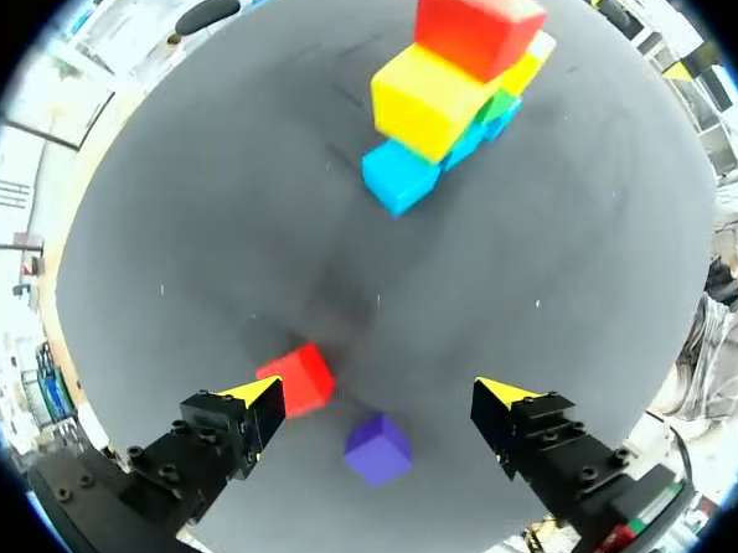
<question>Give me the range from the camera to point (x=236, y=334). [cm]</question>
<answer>16.0 cm</answer>
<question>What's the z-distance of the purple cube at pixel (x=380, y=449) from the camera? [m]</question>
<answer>0.121 m</answer>
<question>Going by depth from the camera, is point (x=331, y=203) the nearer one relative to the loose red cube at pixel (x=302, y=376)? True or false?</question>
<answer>False</answer>
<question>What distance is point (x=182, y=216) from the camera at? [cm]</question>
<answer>16.6 cm</answer>
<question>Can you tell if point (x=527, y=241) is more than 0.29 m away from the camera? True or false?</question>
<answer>False</answer>
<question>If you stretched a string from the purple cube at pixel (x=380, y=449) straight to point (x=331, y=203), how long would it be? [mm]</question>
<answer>147 mm</answer>
